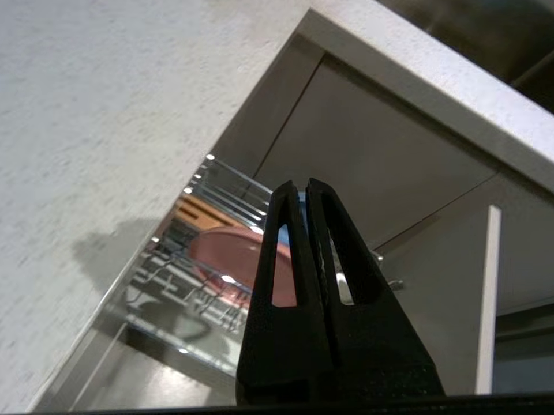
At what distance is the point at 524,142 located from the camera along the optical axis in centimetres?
51.3

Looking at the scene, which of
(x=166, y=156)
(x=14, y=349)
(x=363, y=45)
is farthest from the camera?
(x=363, y=45)

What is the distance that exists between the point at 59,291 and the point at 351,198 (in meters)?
0.613

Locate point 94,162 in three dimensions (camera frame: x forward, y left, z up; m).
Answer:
(0.284, 0.139, 0.034)

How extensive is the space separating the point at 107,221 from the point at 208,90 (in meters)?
0.164

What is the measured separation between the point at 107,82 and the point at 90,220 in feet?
0.438

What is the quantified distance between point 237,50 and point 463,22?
853 millimetres

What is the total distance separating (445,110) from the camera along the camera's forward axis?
1.712 feet

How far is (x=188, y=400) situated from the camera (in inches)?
35.20

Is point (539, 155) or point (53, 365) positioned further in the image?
point (539, 155)

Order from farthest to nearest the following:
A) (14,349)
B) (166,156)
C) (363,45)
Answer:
(363,45), (166,156), (14,349)

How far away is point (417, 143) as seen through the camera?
60.5 centimetres

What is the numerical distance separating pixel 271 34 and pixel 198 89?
134 millimetres

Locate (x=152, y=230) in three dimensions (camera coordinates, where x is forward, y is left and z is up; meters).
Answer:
(0.276, 0.092, -0.017)

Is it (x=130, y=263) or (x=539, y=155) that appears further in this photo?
(x=539, y=155)

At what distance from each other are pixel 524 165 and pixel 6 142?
611mm

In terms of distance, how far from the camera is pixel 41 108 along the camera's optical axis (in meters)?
0.289

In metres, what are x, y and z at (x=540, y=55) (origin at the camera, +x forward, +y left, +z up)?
(0.967, -0.677, 0.391)

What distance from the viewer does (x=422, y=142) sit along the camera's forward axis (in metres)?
0.601

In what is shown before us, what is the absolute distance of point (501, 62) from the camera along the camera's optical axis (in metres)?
1.019

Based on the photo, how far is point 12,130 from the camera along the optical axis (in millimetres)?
272

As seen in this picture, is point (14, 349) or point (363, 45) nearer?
point (14, 349)

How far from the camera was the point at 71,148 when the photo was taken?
11.15 inches
